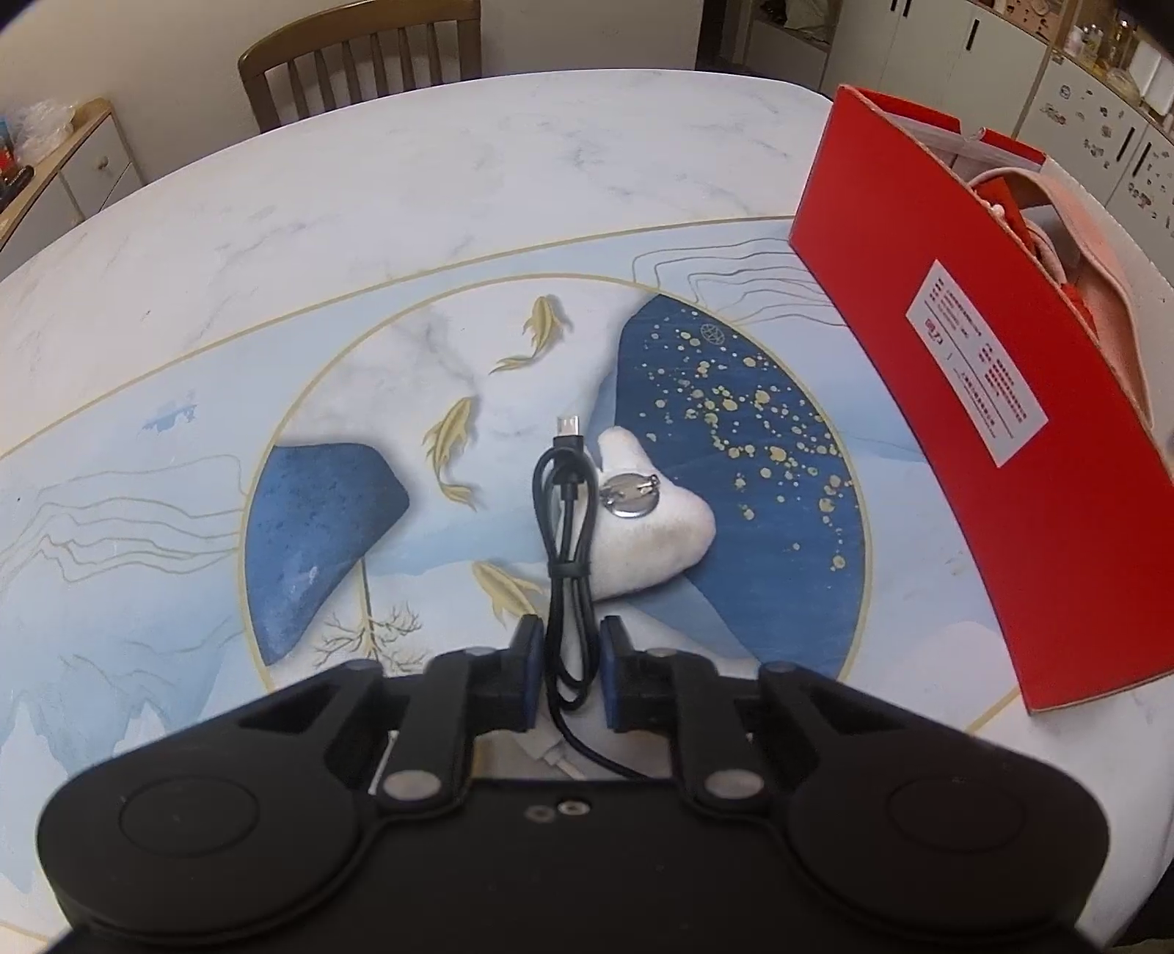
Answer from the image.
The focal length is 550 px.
the round metal pin badge breadth: 0.018 m.
the round metal pin badge depth from viewpoint: 0.163 m.
distance the patterned table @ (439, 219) to the red box @ (954, 410): 0.271 m.
the red box z-depth: 0.179 m.
